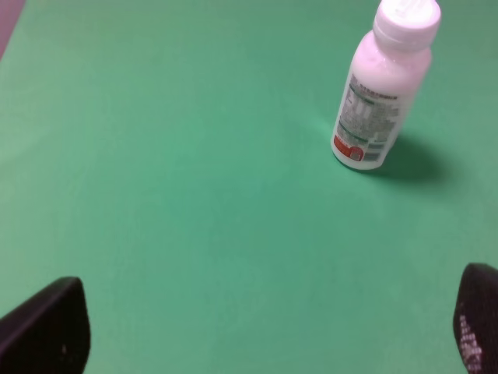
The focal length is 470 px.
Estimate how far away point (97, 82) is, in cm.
46.7
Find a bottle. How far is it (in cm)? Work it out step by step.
Location: (391, 58)
Edge pixels: (351, 64), (414, 94)
Apparent size = sqrt((414 - 351)**2 + (94 - 64)**2) = 70 px
Physical size ~ 4.9 cm
Distance = focal length * physical size / apparent size = 470 * 4.9 / 70 = 32.9 cm
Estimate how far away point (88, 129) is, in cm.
43.7
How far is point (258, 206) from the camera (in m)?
0.398
